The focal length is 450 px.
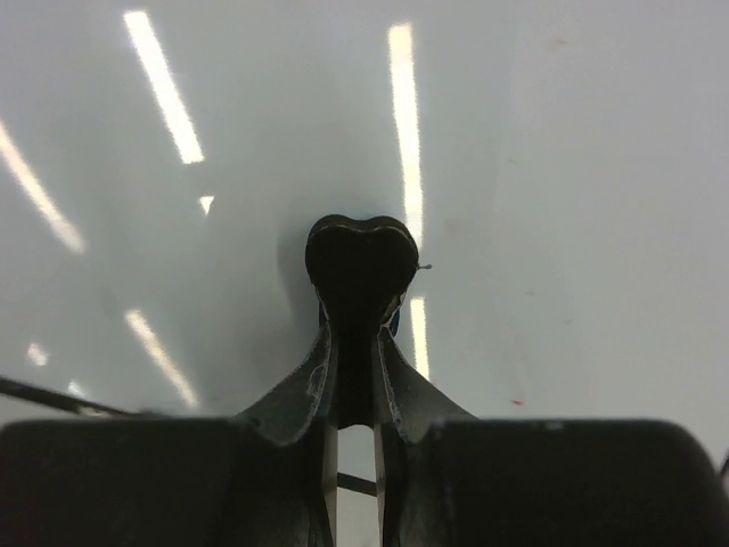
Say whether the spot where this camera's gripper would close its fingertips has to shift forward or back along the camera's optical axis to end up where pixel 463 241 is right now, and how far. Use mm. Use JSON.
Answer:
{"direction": "forward", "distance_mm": 29}

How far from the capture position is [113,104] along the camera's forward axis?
0.141m

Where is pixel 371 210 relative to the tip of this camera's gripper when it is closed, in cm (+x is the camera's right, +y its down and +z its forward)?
(0.5, -4.5, 2.0)

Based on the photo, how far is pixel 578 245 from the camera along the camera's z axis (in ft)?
0.606

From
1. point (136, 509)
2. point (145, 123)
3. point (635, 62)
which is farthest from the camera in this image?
point (635, 62)

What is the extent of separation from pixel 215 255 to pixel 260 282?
0.73 inches

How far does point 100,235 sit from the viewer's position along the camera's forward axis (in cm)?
14.8

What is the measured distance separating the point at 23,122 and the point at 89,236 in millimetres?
39

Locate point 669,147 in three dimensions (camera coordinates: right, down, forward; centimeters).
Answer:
(12.8, -5.3, 18.4)

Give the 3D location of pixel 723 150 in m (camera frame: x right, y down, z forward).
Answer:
(0.158, -0.054, 0.192)

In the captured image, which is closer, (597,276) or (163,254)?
(163,254)

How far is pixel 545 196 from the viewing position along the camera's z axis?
17.9 centimetres

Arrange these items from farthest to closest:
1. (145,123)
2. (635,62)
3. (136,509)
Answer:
(635,62)
(145,123)
(136,509)

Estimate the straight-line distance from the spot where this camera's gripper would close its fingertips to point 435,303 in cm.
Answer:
4.5

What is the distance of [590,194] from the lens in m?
0.181

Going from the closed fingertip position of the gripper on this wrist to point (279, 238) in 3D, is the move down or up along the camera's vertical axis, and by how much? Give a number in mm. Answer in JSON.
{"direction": "up", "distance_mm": 34}

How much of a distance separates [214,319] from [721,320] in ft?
0.780

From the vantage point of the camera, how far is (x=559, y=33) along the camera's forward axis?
0.551ft

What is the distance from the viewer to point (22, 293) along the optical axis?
0.146 meters

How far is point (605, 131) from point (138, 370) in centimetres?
20.4

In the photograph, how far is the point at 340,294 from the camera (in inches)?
5.50

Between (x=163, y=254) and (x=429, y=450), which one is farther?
(x=163, y=254)

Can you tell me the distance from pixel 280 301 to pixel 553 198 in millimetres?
116

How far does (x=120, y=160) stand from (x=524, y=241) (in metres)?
0.152

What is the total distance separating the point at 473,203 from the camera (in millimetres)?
177

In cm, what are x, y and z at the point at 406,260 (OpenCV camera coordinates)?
(1.3, -0.4, 13.7)

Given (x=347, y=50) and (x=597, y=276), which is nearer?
(x=347, y=50)
